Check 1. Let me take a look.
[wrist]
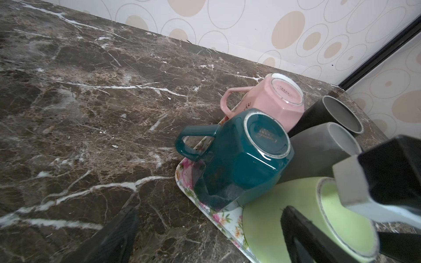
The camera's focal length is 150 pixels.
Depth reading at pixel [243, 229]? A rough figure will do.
about 186 millimetres
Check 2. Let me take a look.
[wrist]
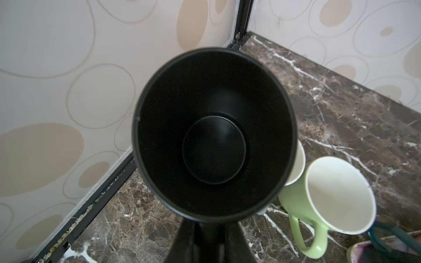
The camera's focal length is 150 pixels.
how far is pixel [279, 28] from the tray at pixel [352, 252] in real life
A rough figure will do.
about 503 millimetres
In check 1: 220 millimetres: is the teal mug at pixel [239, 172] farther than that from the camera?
no
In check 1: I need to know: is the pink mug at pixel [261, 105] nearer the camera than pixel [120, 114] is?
yes
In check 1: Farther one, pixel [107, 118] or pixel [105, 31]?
pixel [105, 31]
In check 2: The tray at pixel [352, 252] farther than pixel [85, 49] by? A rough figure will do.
about 58 millimetres
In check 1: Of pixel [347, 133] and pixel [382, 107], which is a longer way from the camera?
pixel [382, 107]
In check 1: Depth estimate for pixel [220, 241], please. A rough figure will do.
about 178 millimetres
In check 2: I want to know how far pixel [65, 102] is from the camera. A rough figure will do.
about 186 millimetres
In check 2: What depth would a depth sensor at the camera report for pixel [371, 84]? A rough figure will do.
about 396 millimetres
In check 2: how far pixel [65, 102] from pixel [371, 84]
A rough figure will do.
about 660 millimetres
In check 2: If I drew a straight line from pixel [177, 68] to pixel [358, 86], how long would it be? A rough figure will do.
about 511 millimetres
